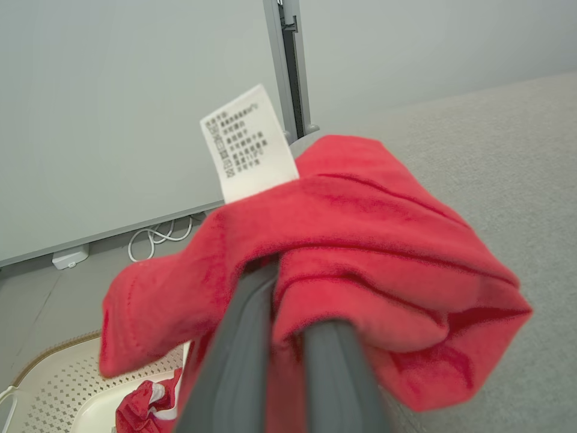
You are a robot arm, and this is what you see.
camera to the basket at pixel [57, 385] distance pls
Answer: ~491 millimeters
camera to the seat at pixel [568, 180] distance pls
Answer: ~278 millimeters
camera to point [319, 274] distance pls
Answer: ~71 millimeters
